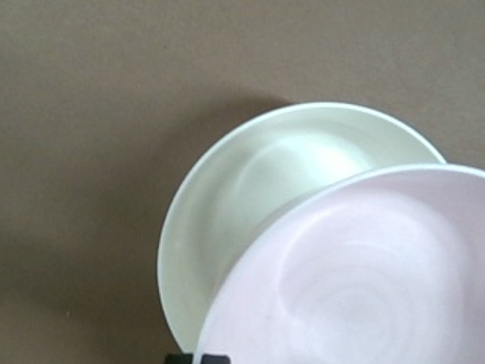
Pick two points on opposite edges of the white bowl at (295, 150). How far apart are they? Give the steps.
Actual size ≈ 10.9 cm
Edge pixels: (157, 282), (380, 114)
Apparent size = √((380 − 157)² + (282 − 114)²) = 279 px
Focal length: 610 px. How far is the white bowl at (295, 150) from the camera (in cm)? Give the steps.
Distance from the camera = focal length × actual size / apparent size = 610 × 10.9 / 279 = 23.8 cm
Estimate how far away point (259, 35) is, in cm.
24.6
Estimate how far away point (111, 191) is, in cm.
25.0
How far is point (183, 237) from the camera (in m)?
0.24
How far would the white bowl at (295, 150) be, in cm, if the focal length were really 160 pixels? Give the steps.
Distance from the camera = focal length × actual size / apparent size = 160 × 10.9 / 279 = 6.3 cm
